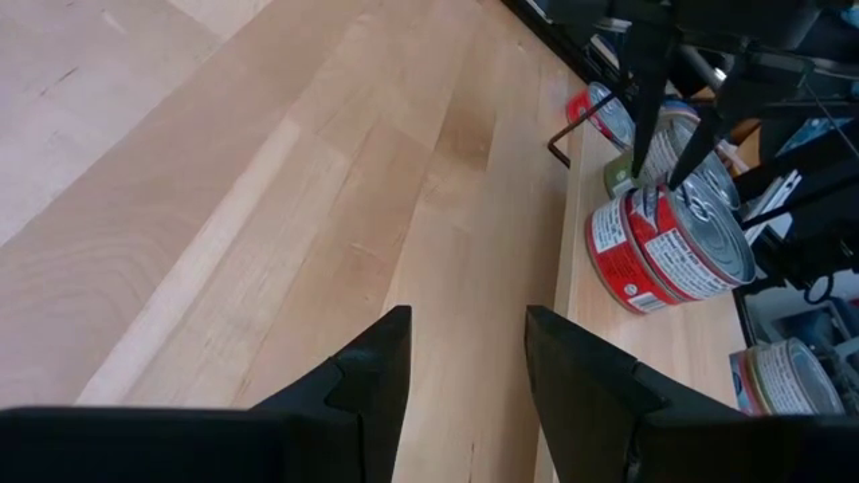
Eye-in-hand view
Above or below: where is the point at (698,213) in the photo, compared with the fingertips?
above

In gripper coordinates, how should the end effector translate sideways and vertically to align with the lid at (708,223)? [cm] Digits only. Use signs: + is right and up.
(16.2, -2.3)

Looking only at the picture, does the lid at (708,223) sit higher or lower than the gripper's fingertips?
higher

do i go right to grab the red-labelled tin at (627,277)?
yes

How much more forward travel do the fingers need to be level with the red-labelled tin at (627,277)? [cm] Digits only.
16.4

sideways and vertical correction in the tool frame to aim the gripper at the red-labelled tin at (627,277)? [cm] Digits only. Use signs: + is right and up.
(11.7, -6.0)

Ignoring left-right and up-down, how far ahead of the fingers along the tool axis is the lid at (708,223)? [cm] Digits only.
16.4

